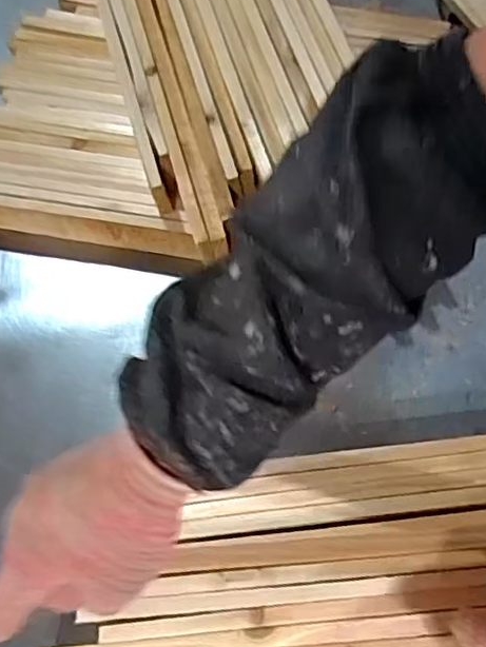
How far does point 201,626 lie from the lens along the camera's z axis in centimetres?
51.3

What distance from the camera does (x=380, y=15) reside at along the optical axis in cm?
80.9

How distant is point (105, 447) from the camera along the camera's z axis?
1.176 feet

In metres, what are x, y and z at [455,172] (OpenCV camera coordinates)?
(0.095, -0.065, 0.288)

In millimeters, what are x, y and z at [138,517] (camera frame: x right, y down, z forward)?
(-54, 104, 338)

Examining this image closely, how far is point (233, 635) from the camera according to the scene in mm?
507

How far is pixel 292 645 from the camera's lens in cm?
49.8

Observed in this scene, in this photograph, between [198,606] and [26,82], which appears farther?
[26,82]

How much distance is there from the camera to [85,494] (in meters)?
0.346

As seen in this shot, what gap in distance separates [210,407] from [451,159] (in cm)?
16.1

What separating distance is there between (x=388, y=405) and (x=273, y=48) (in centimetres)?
39.6

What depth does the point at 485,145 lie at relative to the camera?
0.286 m

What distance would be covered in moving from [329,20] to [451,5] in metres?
0.209

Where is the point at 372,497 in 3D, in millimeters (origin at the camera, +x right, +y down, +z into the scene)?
(113, 153, 544)

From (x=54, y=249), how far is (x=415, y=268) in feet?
1.774

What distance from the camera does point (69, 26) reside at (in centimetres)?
83.9

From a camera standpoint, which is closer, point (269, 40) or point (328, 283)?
point (328, 283)

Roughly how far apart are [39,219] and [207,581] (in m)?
0.430

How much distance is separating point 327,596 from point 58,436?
312 mm

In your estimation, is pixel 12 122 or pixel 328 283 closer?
pixel 328 283

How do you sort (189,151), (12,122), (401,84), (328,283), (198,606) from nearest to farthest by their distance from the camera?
(401,84), (328,283), (198,606), (189,151), (12,122)

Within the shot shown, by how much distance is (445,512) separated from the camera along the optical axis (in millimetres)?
531

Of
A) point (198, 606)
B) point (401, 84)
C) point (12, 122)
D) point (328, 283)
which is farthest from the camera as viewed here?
point (12, 122)
